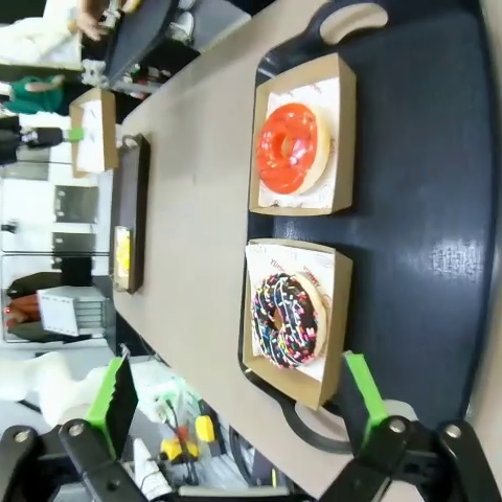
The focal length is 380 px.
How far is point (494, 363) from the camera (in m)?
0.209
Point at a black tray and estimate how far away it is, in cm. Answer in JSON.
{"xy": [418, 232], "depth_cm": 26.6}
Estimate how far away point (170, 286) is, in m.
0.720
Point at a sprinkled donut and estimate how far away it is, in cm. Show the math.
Pixel: (288, 318)
Edges: (273, 275), (303, 363)
Size in the image = √((303 - 273)² + (363 - 275)²) = 93 px
Actual size ≈ 8.9 cm
Distance from the camera = focal length · actual size / size in the image = 380 · 8.9 / 93 = 36.4 cm
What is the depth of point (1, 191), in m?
3.891
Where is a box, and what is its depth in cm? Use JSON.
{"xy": [323, 68], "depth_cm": 31.6}
